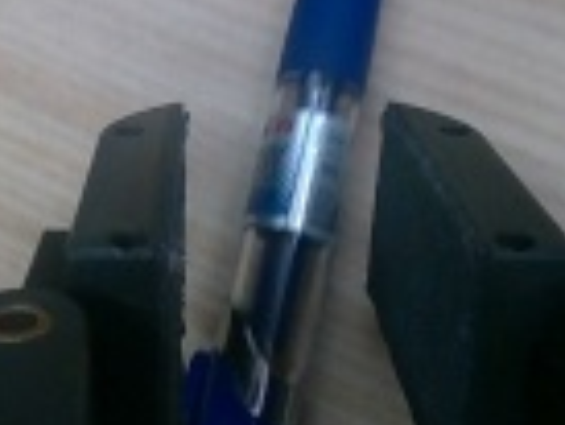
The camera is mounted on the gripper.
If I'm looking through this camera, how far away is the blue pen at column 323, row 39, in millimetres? Around 117 millimetres
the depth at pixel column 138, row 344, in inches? Around 3.0 inches
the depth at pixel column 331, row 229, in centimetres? Around 11.3 centimetres
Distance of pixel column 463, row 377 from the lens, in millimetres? Around 78 millimetres
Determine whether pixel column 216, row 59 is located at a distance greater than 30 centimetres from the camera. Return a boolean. False
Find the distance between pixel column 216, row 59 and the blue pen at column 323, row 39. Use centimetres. Around 1.8 centimetres
